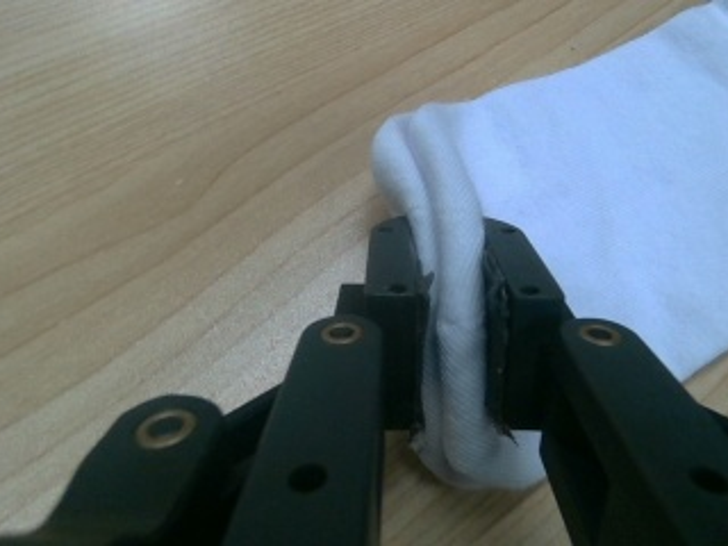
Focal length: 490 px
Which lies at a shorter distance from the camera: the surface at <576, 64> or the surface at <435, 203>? The surface at <435, 203>
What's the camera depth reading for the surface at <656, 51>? 6 in
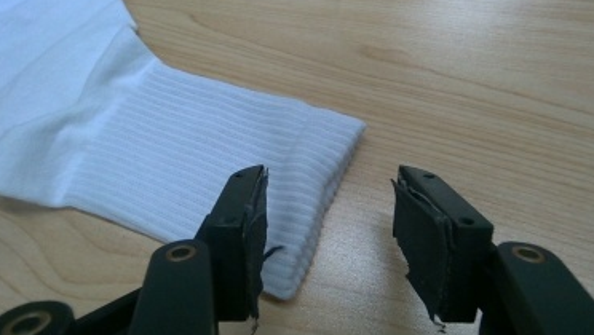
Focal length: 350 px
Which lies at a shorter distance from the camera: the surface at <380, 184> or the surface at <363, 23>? The surface at <380, 184>
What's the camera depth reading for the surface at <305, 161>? 5 in
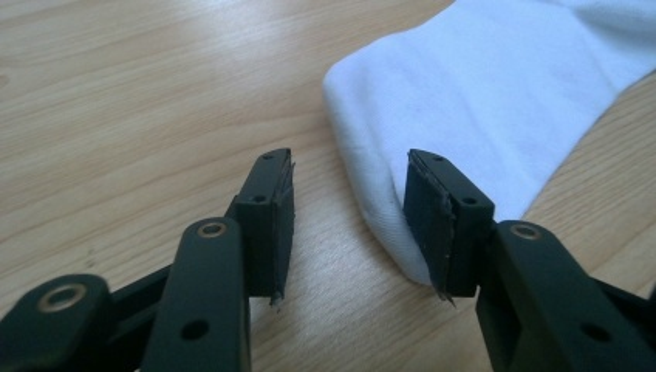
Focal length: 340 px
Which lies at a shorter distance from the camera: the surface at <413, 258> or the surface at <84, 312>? The surface at <84, 312>
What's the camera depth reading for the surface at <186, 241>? 3 in
